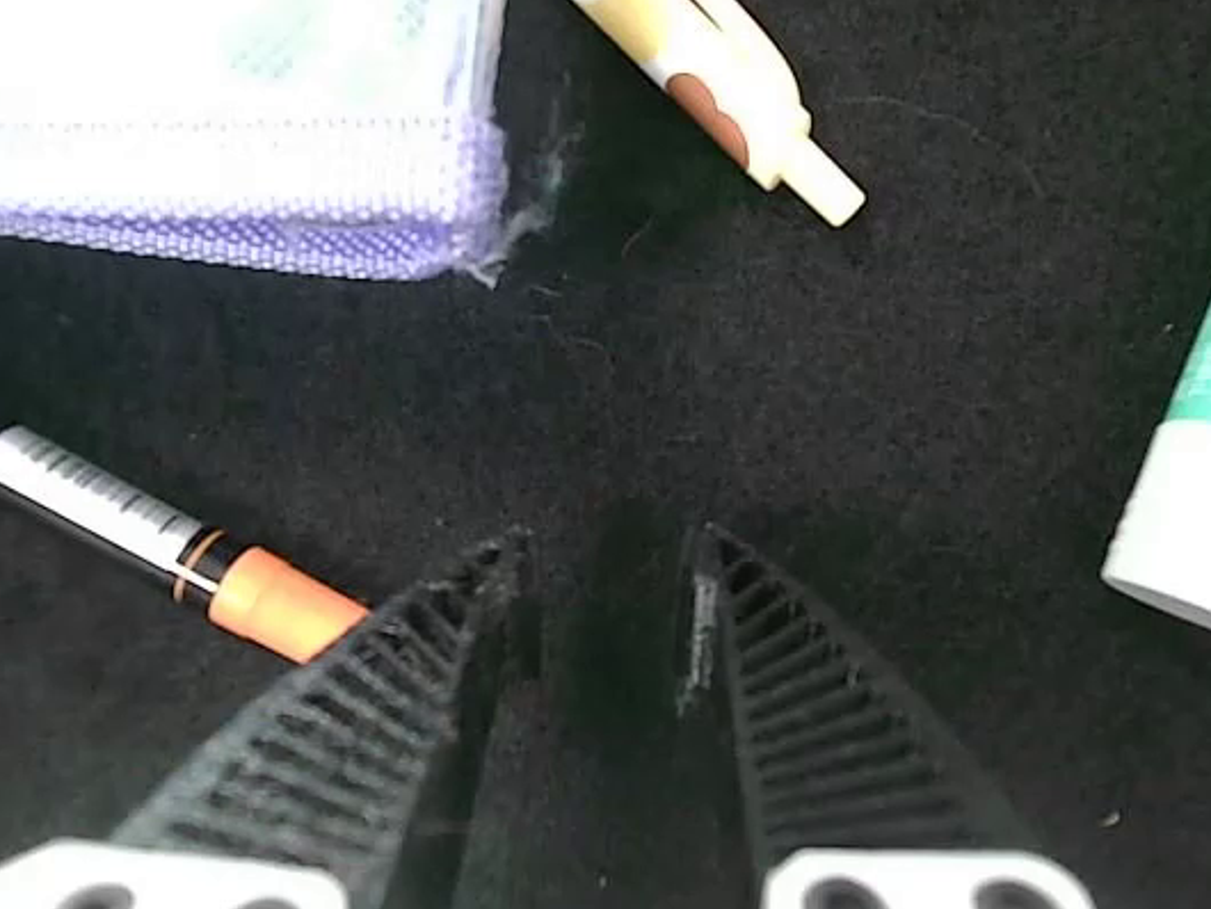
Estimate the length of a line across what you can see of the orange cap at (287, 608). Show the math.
Real size ≈ 1.0 cm
Endpoints: (268, 648), (305, 574)
Size in pixels = √((305 - 268)² + (648 - 574)²) = 83 px
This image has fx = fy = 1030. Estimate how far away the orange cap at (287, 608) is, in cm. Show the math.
Depth = focal length · real size / size in pixels = 1030 · 1.0 / 83 = 12.4 cm
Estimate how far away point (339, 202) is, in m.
0.106
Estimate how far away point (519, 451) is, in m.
0.144
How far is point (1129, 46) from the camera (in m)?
0.146
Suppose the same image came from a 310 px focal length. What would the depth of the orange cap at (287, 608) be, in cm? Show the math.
Depth = focal length · real size / size in pixels = 310 · 1.0 / 83 = 3.7 cm
